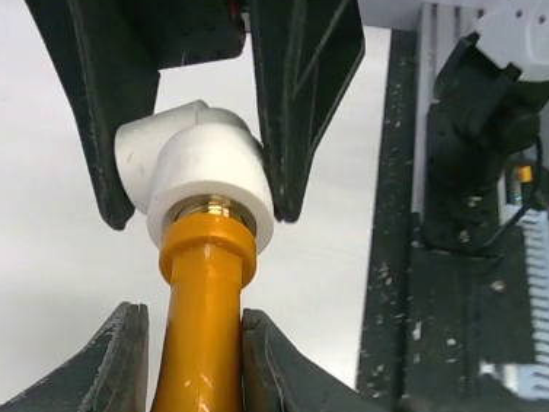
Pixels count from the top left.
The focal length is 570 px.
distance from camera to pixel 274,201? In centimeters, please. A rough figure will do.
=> 17 cm, roughly.
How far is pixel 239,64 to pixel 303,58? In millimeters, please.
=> approx 533 mm
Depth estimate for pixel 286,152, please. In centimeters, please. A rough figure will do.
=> Its depth is about 17 cm.
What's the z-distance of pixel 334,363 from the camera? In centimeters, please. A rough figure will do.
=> It's 46 cm away.
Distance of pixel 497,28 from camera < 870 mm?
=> yep
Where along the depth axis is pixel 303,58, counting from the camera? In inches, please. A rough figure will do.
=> Close to 7 in.
